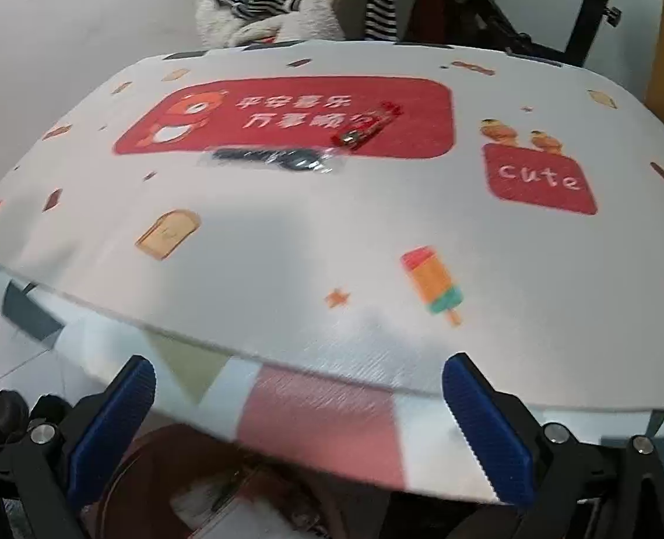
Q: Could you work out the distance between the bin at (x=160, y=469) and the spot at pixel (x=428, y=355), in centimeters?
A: 33.4 centimeters
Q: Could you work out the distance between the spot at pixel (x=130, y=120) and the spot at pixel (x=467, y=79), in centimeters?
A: 43.8 centimeters
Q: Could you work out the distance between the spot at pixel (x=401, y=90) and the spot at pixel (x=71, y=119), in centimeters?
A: 52.9 centimeters
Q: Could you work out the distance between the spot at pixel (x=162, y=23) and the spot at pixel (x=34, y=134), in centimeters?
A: 57.0 centimeters
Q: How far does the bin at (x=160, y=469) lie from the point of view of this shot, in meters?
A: 0.322 meters
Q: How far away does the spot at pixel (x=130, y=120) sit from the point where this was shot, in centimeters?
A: 39.9 centimeters
